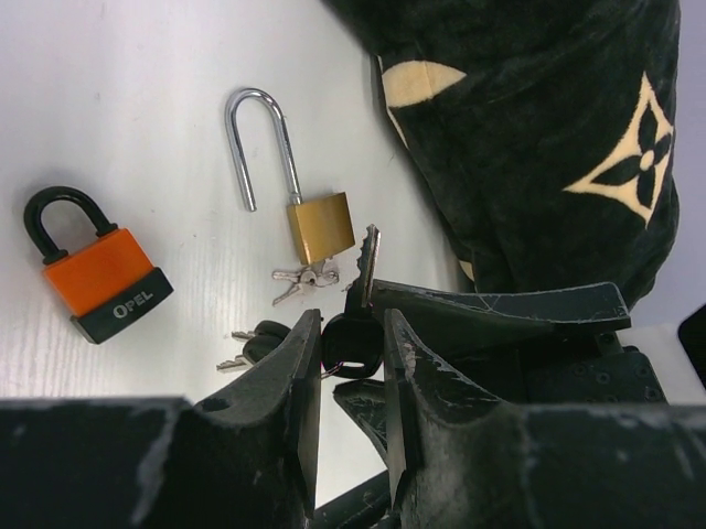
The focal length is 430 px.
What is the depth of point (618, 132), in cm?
36.0
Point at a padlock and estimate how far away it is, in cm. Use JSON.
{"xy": [108, 283], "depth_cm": 20.4}
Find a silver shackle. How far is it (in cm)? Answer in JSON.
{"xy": [238, 96], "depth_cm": 27.9}
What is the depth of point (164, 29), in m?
0.241
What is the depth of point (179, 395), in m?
0.255
